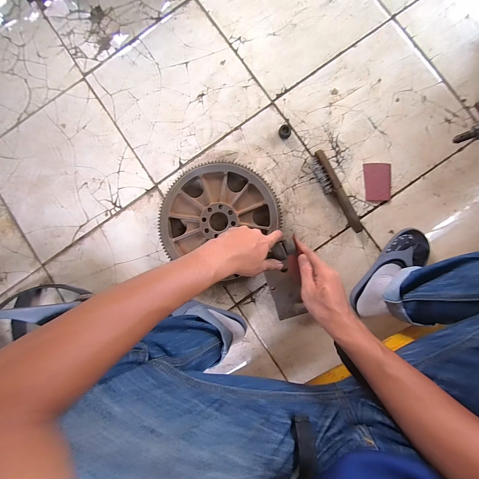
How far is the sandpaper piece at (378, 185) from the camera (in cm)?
63.6
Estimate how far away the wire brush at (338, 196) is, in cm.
62.5
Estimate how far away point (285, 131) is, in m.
0.635
